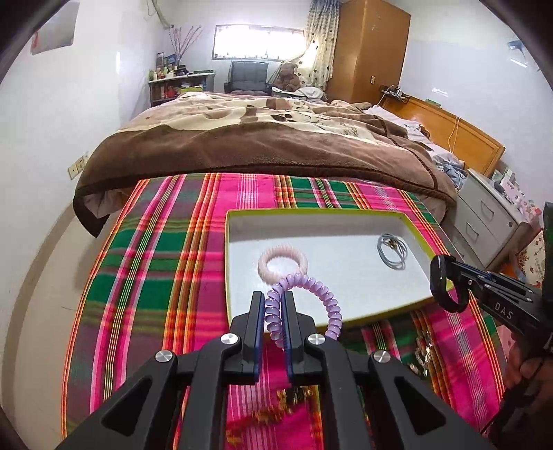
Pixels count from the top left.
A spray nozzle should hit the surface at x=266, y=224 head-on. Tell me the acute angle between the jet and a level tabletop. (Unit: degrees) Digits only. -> 24
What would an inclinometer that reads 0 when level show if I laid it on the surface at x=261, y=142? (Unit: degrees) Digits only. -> 11
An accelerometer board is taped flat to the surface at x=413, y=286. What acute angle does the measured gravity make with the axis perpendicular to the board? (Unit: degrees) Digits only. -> 1
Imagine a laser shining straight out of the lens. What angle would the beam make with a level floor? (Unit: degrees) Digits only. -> 41
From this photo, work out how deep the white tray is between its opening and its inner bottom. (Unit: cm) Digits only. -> 2.8
